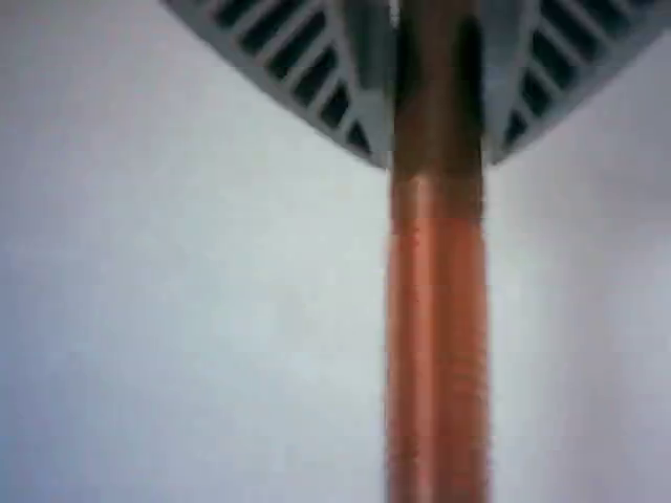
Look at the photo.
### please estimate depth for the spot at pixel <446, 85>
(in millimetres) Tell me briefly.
Along the camera's viewing axis, the spot at pixel <446, 85> is 90 mm out.

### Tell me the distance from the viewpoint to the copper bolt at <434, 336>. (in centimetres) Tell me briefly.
The distance from the camera to the copper bolt at <434, 336> is 8.7 cm.

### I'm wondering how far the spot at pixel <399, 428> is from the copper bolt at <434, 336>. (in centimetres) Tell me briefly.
Going straight from the copper bolt at <434, 336> to the spot at pixel <399, 428> covers 1.8 cm.

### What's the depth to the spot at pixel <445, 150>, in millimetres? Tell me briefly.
Seen from the camera, the spot at pixel <445, 150> lies at a depth of 89 mm.

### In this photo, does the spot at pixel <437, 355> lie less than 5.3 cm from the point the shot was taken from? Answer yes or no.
no

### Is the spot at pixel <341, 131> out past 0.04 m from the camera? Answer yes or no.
yes

